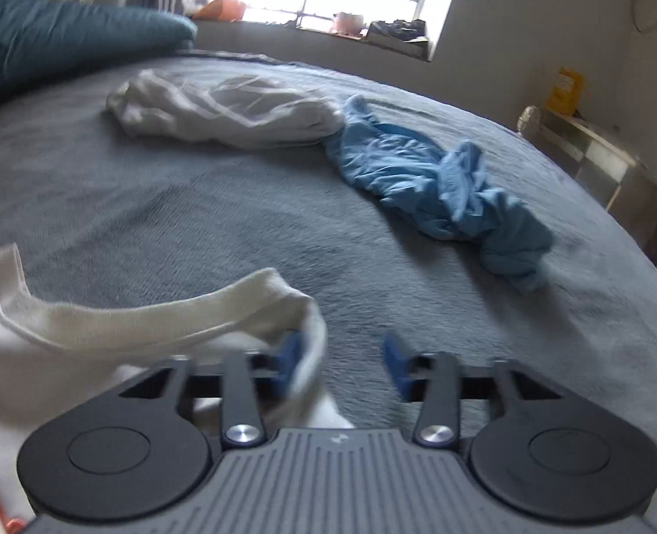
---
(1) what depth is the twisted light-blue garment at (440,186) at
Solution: 277 mm
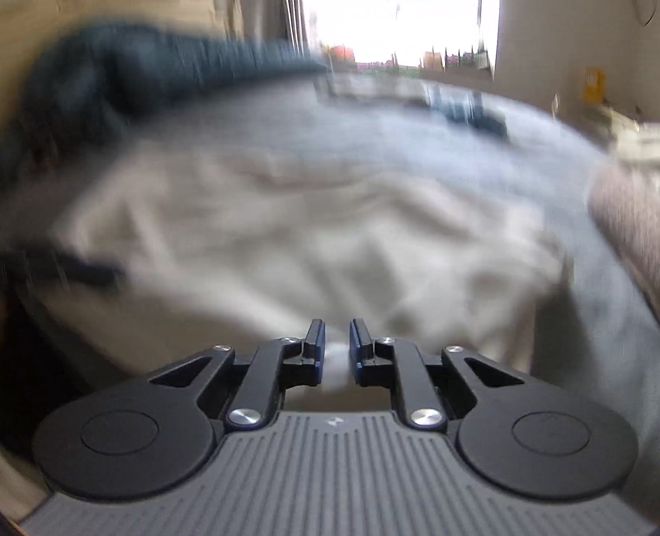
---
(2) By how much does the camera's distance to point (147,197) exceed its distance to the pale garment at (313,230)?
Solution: 55 mm
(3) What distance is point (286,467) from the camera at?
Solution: 45 mm
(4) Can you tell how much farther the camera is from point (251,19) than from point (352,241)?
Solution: 1482 mm
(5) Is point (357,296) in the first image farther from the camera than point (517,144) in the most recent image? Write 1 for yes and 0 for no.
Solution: 0
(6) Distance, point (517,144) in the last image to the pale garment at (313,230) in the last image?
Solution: 573 mm
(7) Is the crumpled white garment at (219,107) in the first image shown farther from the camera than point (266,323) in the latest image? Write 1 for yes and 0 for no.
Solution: 1
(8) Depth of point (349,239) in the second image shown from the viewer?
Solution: 217 mm
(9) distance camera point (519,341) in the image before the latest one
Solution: 188 mm
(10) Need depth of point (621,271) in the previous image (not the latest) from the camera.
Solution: 324 mm
